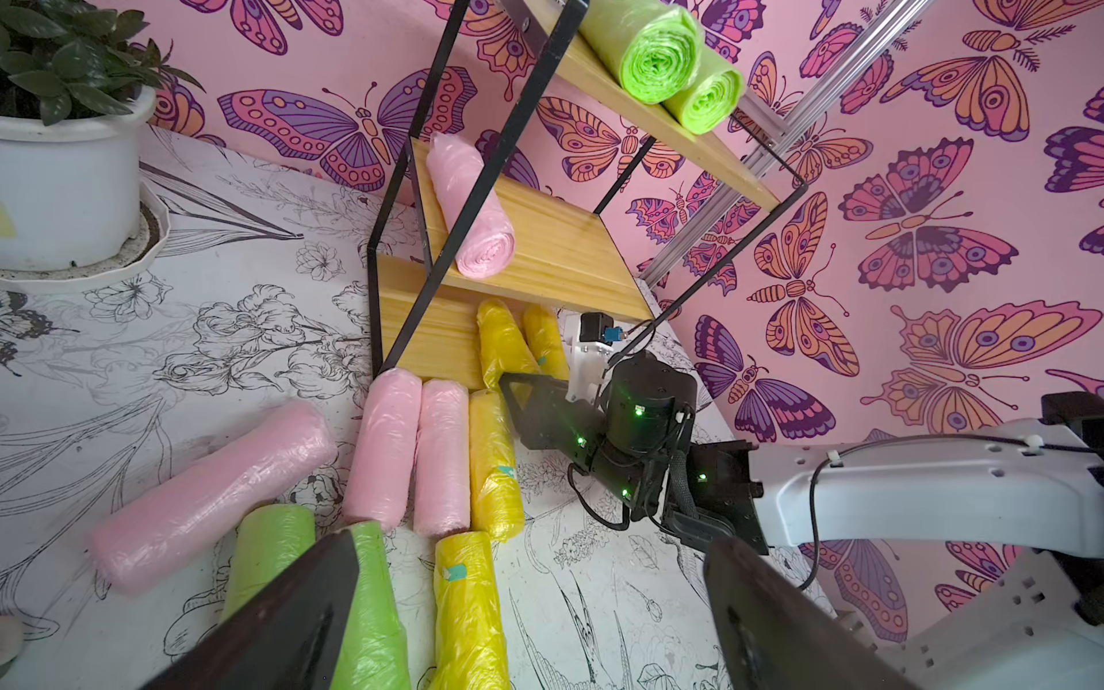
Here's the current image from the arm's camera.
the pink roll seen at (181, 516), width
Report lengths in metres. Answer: The physical width of the pink roll seen at (181, 516) comes out to 0.050 m.
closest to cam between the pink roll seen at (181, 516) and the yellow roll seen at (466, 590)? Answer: When the pink roll seen at (181, 516) and the yellow roll seen at (466, 590) are compared by distance to the camera, the closer is the pink roll.
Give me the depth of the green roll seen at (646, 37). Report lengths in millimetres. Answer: From where the picture was taken, the green roll seen at (646, 37) is about 234 mm away.
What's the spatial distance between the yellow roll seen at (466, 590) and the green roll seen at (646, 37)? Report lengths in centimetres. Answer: A string stretched from the yellow roll seen at (466, 590) to the green roll seen at (646, 37) would measure 39.0 cm.
